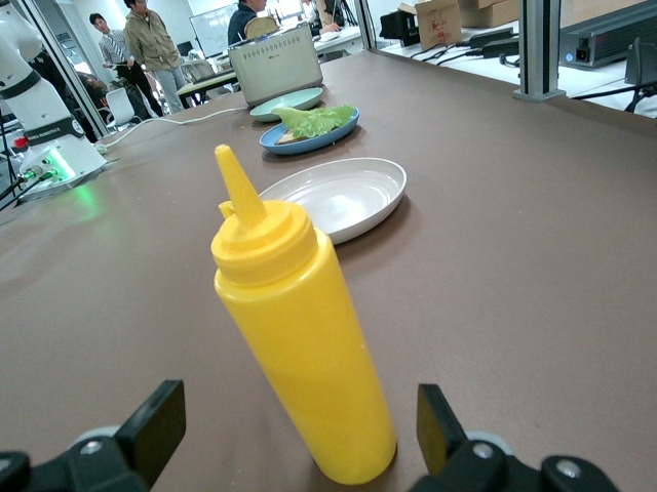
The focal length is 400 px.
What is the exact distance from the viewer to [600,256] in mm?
296

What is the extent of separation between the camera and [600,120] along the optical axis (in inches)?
19.44

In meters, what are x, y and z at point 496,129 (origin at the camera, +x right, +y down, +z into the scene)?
(0.233, -0.167, 0.557)

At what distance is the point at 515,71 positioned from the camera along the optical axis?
80.7 centimetres

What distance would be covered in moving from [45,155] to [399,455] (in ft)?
3.702

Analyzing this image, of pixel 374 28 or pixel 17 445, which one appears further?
pixel 374 28

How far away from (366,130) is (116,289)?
1.583 feet

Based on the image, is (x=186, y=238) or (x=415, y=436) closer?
(x=415, y=436)

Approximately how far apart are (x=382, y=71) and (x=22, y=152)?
0.998 meters

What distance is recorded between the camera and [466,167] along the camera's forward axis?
48.3 cm

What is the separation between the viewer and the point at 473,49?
3.611ft

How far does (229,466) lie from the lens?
0.769 feet

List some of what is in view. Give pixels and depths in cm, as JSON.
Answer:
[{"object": "bottle", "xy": [299, 339], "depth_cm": 14.7}]

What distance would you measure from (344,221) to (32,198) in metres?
0.967

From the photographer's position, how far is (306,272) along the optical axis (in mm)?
138

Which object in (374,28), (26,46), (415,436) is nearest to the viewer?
(415,436)

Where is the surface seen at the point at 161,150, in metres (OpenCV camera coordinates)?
(-0.460, -0.266, 1.073)

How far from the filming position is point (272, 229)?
0.444ft
